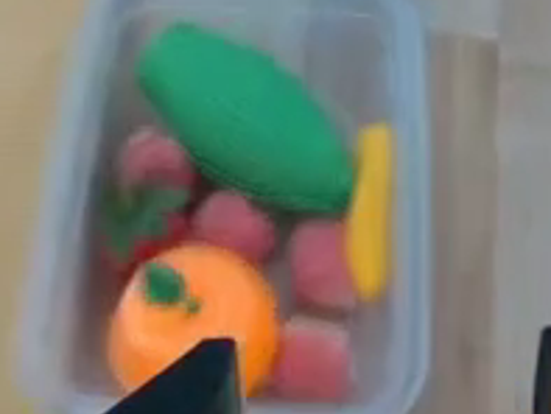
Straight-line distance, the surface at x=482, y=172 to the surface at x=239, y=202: 100 mm.
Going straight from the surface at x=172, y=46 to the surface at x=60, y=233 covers 84 mm.
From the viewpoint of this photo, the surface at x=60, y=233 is 286 mm away.
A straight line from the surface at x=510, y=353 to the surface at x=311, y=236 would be 83 mm long.
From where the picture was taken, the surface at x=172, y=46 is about 328 mm away.
